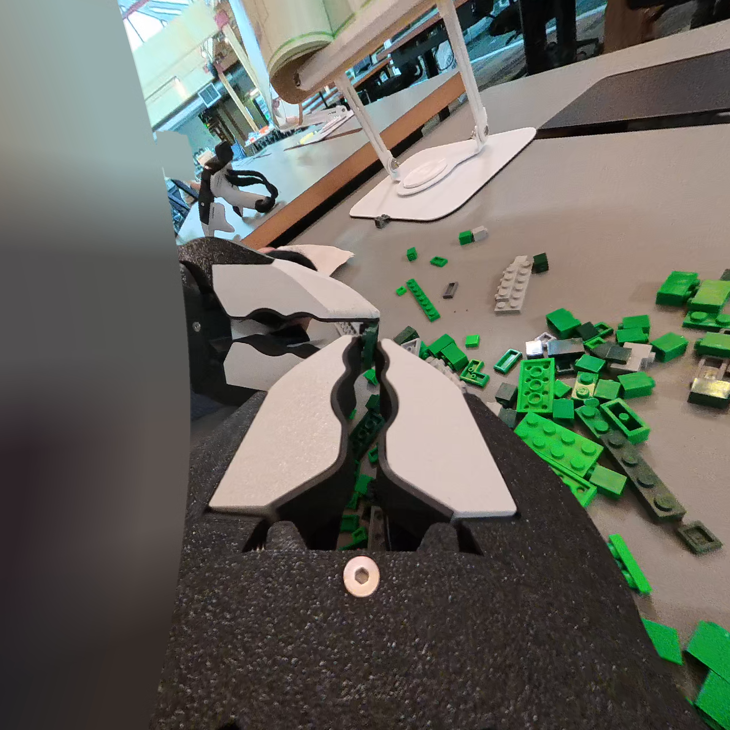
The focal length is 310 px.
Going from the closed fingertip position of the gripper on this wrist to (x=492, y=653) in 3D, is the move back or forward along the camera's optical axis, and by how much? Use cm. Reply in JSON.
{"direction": "back", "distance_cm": 10.1}

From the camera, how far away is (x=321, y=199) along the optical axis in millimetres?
545

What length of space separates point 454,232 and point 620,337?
0.19m

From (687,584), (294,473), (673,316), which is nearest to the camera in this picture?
(294,473)

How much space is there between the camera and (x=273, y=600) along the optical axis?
0.153 feet

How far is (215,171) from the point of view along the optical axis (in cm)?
54.1

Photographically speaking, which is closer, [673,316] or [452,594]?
[452,594]

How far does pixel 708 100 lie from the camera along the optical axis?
235mm

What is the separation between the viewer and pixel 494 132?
0.41 m

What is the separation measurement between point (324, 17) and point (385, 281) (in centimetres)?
27.5

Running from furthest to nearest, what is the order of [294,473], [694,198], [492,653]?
[694,198] > [294,473] > [492,653]

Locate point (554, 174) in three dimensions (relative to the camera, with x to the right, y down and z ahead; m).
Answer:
(0.170, -0.171, 0.275)

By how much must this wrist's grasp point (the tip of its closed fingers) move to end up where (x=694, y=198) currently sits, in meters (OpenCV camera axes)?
(0.200, -0.091, 0.043)

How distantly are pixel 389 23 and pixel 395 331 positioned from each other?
0.949 ft

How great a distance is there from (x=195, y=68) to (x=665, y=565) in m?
6.79

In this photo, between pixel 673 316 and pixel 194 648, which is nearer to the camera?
pixel 194 648

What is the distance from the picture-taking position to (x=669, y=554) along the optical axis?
10.3 centimetres

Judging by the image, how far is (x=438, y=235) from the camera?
311 millimetres

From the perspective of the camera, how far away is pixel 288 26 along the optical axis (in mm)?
299

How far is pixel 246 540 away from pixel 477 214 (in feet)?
1.08

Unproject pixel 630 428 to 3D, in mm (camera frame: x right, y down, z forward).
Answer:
(110, 26, 127)

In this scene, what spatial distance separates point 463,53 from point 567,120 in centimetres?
12.8

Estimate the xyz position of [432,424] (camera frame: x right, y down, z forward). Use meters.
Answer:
(0.018, 0.016, 0.084)

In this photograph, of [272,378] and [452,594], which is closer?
[452,594]

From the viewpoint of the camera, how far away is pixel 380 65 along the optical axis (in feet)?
10.04

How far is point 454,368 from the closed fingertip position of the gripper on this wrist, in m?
0.08

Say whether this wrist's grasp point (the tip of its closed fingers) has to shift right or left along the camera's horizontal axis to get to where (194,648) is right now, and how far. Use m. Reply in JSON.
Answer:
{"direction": "left", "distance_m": 0.024}
